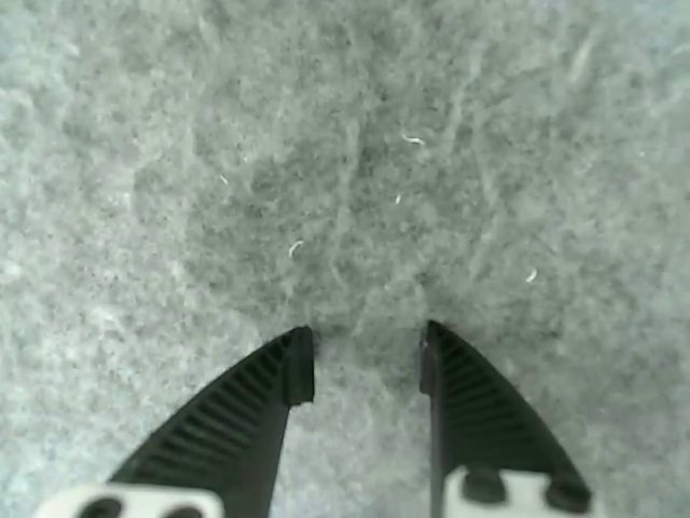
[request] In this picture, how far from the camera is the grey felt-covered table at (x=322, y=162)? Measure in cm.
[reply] 10.7 centimetres
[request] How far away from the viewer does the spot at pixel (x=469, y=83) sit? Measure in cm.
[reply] 10.2 centimetres
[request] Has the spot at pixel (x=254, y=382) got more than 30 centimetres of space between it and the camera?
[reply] no
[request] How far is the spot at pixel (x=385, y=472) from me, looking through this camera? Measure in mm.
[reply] 129 millimetres
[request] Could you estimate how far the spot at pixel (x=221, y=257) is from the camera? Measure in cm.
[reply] 11.4 centimetres
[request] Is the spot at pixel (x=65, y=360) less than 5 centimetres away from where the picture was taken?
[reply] no
